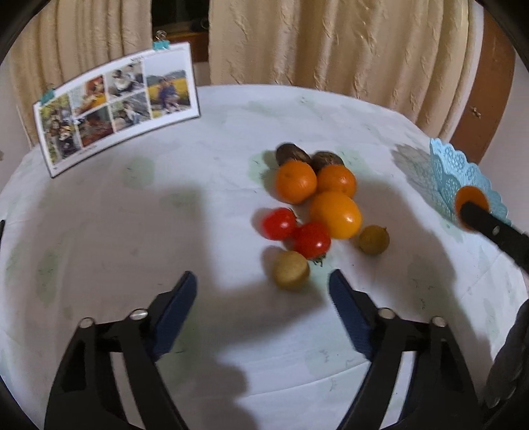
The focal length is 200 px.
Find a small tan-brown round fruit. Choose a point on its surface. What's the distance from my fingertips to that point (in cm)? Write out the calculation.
Where the fingertips would meet: pixel (261, 271), depth ~ 13.1 cm
Small tan-brown round fruit: pixel (291, 268), depth ~ 12.9 cm
Forward = object depth - fingertip depth = 12.9 - 13.1 = -0.2 cm
Right of the fingertips ~ 1.9 cm
Down from the fingertips ~ -0.3 cm
Total distance = sqrt(forward**2 + right**2 + down**2) = sqrt((-0.2)**2 + 1.9**2 + (-0.3)**2) = 1.9 cm
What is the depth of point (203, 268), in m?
0.14
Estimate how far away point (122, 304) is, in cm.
11.6
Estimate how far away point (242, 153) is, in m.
0.24
